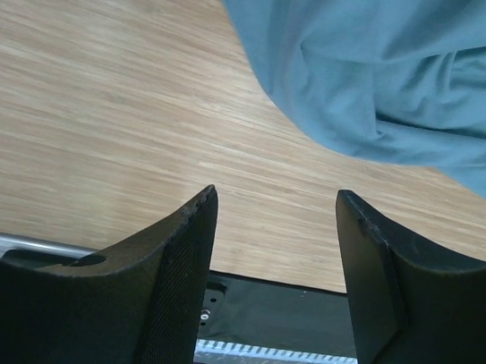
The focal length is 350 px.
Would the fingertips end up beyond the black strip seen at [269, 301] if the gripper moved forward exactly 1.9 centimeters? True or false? False.
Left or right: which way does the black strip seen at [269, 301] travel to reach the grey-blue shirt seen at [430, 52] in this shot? Right.
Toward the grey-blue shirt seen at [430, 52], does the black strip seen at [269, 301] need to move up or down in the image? Up.
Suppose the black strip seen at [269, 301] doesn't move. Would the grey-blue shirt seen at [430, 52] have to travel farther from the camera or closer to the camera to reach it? Farther.
